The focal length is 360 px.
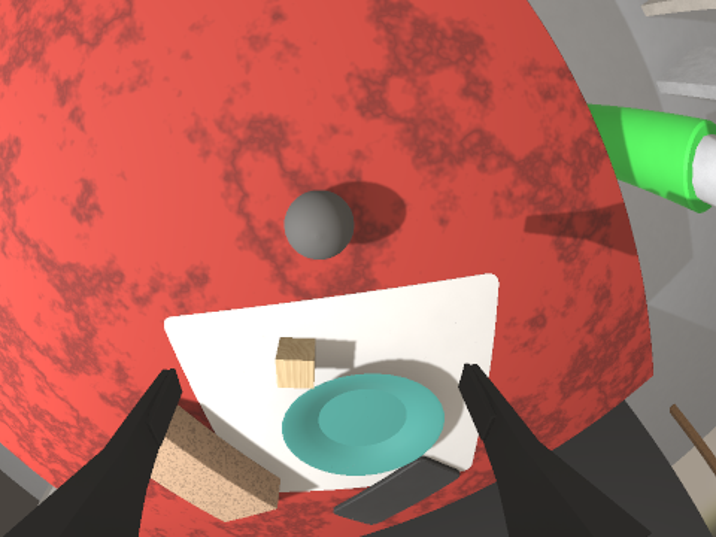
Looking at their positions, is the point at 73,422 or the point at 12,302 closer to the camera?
the point at 12,302

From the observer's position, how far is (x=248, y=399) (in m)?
0.303

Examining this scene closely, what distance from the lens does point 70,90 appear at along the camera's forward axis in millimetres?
178

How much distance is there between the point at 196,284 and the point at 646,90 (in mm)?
1702

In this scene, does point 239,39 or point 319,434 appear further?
point 319,434

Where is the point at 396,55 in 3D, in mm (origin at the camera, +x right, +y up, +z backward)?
(27, 132, -196)

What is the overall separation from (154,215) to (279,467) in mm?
297

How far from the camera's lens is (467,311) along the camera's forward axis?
0.277 metres

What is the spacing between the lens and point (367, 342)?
0.928 feet

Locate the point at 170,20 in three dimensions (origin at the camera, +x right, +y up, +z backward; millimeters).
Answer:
(-117, 163, -171)

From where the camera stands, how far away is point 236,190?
225 millimetres

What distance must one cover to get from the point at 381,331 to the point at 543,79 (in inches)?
8.89

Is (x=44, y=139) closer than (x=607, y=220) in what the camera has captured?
Yes

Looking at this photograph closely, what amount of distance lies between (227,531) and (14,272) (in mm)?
483

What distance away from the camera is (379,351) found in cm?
28.8

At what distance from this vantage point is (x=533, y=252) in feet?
0.854

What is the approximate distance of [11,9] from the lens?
0.134 m
